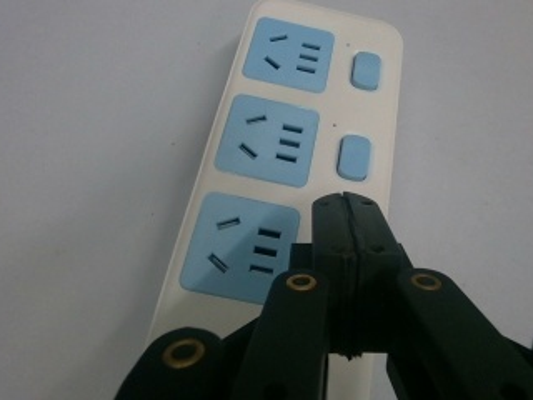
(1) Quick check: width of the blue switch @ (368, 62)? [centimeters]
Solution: 1.1 cm.
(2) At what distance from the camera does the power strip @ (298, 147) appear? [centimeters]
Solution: 13.9 cm.
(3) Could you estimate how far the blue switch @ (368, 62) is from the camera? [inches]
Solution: 6.1 in.
